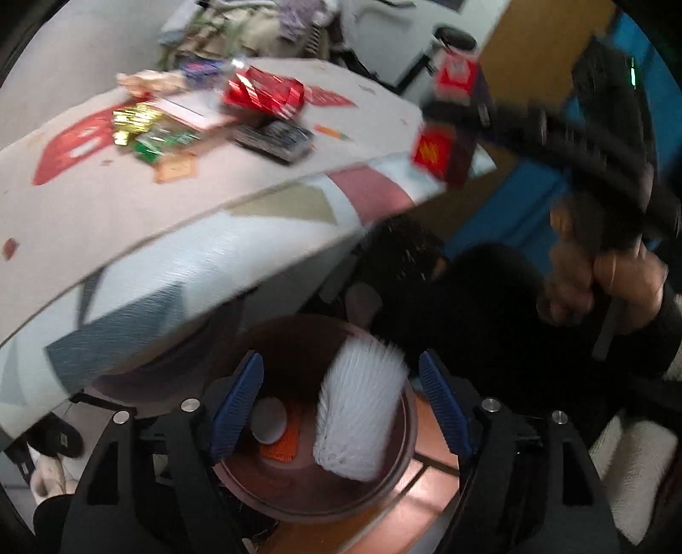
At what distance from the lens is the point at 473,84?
105 mm

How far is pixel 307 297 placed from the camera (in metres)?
0.73

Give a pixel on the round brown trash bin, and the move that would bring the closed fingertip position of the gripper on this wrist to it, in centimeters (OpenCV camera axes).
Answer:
(397, 477), offset (6.6, 18.6, 10.2)

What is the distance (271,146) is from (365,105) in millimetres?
275

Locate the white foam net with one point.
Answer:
(358,409)

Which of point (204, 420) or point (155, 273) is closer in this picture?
point (204, 420)

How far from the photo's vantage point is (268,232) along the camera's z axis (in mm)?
181

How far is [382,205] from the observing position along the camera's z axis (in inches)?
9.55

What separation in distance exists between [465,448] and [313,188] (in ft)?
0.69

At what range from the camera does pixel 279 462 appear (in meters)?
0.39

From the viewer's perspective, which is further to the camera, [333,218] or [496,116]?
[333,218]

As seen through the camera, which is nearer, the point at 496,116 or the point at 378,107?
the point at 496,116

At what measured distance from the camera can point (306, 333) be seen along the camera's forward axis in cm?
34.1

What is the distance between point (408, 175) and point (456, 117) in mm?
174

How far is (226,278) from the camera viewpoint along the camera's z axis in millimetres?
157

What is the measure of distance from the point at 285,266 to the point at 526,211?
0.80 m

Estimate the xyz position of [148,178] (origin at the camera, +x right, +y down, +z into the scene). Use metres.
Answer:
(-0.164, -0.091, 0.169)

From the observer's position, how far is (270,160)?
0.722ft

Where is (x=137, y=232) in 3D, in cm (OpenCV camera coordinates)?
(-14.2, -3.6, 14.3)
